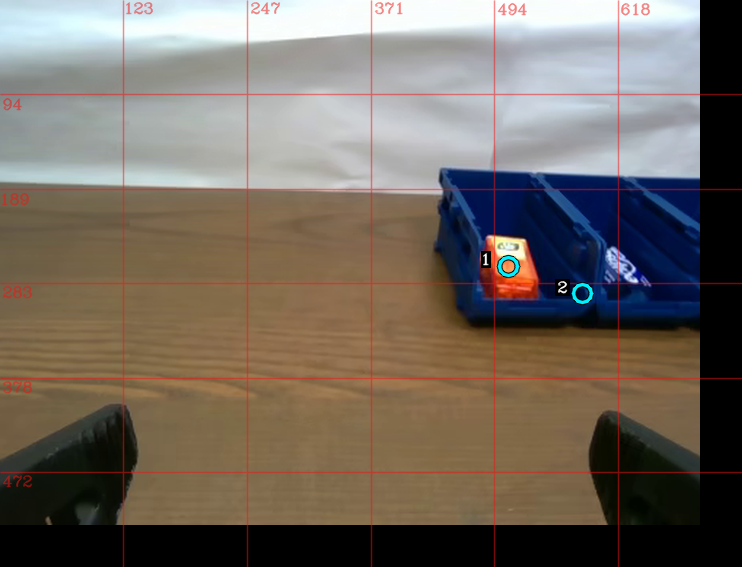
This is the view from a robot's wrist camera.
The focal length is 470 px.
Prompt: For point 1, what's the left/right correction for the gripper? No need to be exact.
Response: 11 cm to the right

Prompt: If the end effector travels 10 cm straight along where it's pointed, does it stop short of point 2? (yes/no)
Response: Yes

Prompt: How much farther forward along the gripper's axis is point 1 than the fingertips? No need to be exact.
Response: 29 cm

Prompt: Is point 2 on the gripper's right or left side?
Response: Right

